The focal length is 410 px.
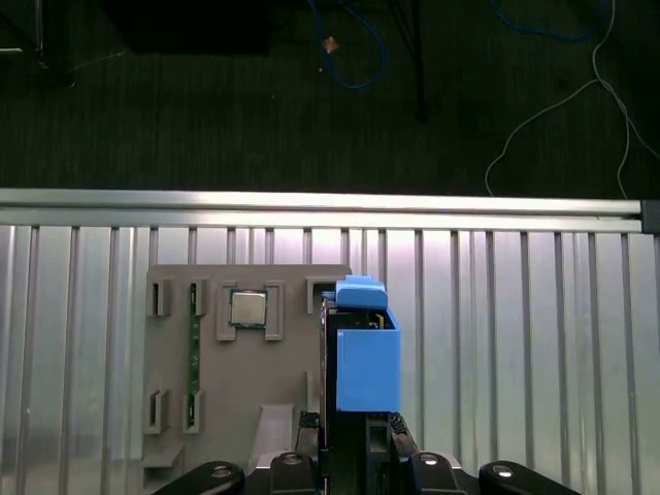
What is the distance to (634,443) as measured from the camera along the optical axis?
0.444 meters

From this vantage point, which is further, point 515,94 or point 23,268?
point 515,94

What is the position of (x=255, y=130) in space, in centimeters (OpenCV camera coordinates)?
(-22.7, -36.9, 123.4)

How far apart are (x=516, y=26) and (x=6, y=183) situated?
1.654 meters

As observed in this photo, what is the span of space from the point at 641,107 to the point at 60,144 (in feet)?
6.068

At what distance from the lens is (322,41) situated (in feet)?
4.161

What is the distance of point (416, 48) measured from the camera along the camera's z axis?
3.925 ft

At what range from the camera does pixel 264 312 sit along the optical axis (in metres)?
0.400

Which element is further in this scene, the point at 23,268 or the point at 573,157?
the point at 573,157

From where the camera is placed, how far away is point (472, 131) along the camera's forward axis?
4.224 feet

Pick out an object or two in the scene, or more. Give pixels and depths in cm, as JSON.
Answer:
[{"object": "memory stick", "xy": [193, 356], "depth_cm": 39.8}, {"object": "processor chip", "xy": [248, 308], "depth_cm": 39.8}, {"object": "grey parts fixture", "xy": [278, 371], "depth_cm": 40.9}]

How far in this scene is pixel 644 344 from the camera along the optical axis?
0.447 m

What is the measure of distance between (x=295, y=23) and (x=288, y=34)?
44mm

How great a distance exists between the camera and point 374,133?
1.260 m

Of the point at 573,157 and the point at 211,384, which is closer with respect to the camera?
the point at 211,384

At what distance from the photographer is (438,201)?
440 millimetres

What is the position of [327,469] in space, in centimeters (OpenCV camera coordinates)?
(-0.1, 6.9, 12.9)

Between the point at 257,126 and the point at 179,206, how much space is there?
0.885m
